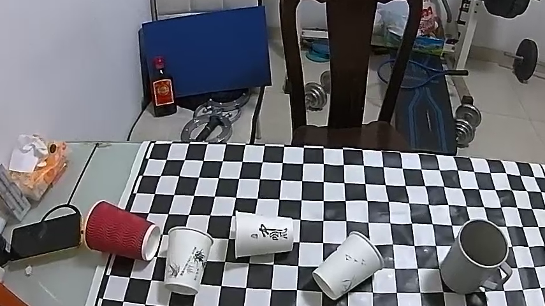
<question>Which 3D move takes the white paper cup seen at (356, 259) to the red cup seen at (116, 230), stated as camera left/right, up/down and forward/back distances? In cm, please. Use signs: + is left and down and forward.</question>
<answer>35.8, -3.5, 2.2</answer>
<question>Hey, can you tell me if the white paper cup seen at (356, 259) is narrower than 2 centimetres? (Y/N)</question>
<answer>N</answer>
